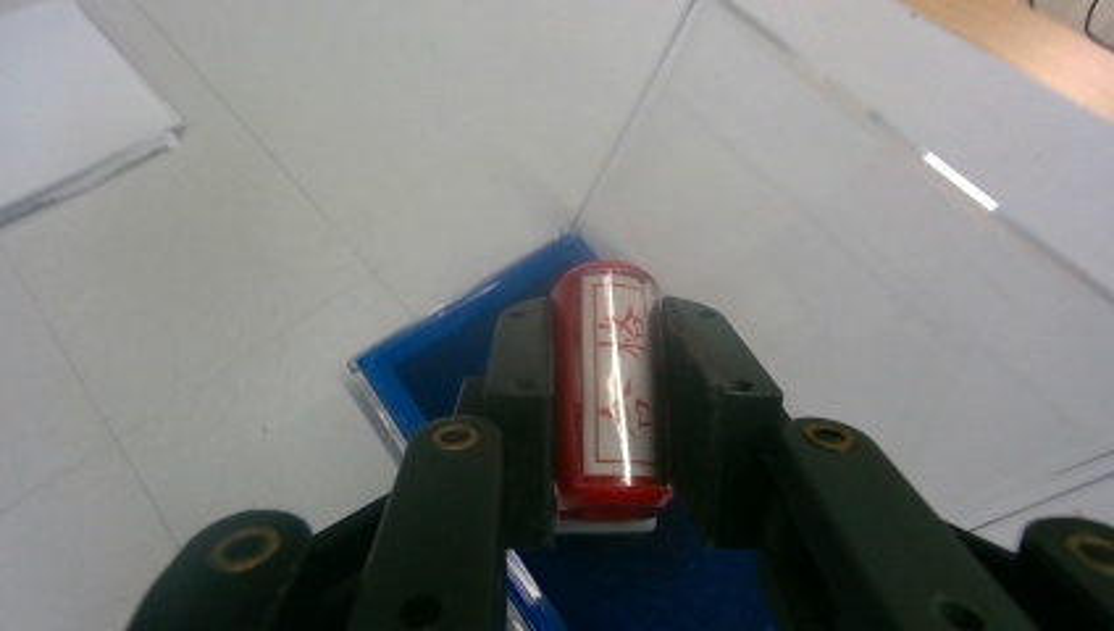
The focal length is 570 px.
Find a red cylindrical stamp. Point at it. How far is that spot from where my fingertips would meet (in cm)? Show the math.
Where the fingertips would meet: at (601, 348), depth ≈ 11.2 cm
Red cylindrical stamp: at (613, 490), depth ≈ 8.9 cm
Ahead = object depth - fingertip depth = 8.9 - 11.2 = -2.3 cm
Right of the fingertips ≈ 0.0 cm
Down from the fingertips ≈ 2.1 cm
Distance = √(ahead² + right² + down²) = √((-2.3)² + 0.0² + 2.1²) = 3.1 cm
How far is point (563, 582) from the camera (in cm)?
14.9
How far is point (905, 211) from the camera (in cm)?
23.3
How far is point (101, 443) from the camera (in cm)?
16.9
